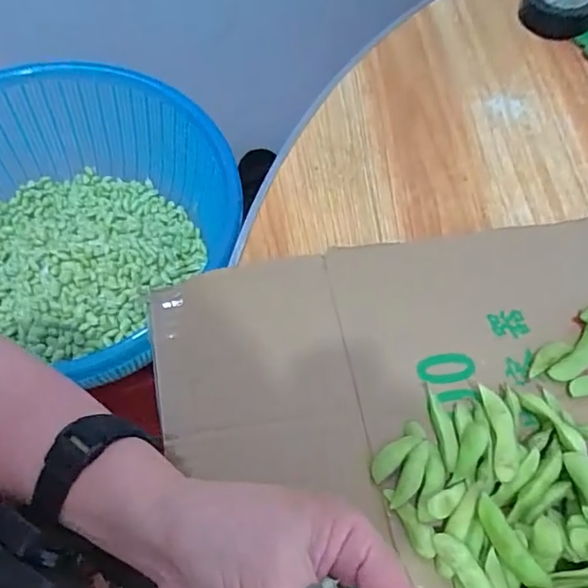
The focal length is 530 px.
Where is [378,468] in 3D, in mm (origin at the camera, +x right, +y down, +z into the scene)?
(46, 98, 285)

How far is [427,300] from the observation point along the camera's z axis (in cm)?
34.1

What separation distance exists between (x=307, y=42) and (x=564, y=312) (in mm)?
980

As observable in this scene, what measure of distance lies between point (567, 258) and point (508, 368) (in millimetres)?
89

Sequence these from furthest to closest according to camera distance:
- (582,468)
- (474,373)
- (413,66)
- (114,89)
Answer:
(114,89)
(413,66)
(474,373)
(582,468)

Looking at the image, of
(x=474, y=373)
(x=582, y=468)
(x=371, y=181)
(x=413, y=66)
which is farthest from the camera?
(x=413, y=66)

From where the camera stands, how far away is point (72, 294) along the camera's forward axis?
57.1 centimetres

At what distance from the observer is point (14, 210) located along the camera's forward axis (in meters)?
0.68

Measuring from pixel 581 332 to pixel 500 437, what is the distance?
98mm

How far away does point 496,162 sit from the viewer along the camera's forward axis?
1.386 ft

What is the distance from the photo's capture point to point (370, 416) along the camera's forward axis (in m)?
0.30

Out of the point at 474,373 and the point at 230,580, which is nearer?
the point at 230,580

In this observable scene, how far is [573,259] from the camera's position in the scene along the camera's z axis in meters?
0.36

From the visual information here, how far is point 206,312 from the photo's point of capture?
34.2cm

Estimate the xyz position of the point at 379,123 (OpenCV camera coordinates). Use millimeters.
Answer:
(63, -124, 437)

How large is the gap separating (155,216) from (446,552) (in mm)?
549

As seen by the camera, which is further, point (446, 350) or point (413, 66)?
point (413, 66)

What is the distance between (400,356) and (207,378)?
11.8 centimetres

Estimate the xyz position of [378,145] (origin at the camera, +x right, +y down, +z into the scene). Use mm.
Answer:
(61, -105, 426)

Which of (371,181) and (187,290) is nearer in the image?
(187,290)

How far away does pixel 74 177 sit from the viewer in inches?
28.03

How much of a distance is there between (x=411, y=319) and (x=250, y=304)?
0.332 feet

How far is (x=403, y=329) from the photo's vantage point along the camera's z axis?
0.33 meters
